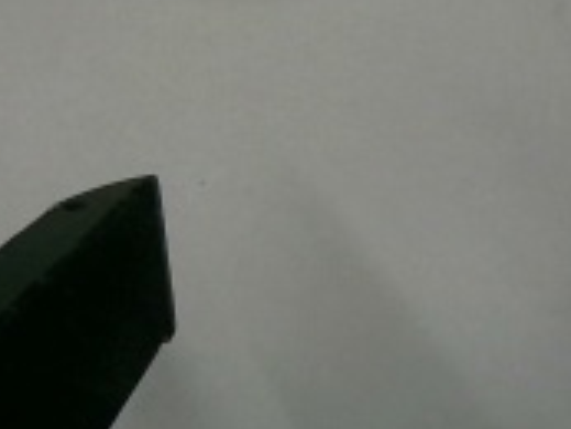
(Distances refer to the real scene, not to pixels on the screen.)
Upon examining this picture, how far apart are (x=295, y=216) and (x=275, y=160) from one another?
0.49 inches

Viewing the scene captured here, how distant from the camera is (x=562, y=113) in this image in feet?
0.440

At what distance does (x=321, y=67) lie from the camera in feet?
0.478

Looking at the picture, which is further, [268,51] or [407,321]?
[268,51]

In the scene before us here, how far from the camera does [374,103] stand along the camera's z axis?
140mm

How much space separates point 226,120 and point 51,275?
74 mm

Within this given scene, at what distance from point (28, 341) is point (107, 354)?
0.013 metres

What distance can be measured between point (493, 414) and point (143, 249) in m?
0.060

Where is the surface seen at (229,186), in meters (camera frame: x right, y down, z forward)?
(-0.010, -0.005, 0.135)

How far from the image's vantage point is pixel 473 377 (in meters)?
0.115

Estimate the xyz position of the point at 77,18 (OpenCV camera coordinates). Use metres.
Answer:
(-0.042, -0.041, 0.158)

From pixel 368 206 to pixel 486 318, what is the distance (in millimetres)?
29

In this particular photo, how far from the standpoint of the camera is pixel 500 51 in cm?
14.3

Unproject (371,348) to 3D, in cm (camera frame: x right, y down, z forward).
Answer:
(1.4, 2.2, 11.9)

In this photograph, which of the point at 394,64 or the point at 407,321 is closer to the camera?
the point at 407,321

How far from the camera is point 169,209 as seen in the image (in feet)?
0.442

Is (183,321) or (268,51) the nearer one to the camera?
(183,321)

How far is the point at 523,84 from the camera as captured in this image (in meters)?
0.138

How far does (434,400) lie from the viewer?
0.114 meters

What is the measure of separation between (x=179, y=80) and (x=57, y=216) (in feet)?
0.228

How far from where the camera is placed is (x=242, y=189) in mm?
135
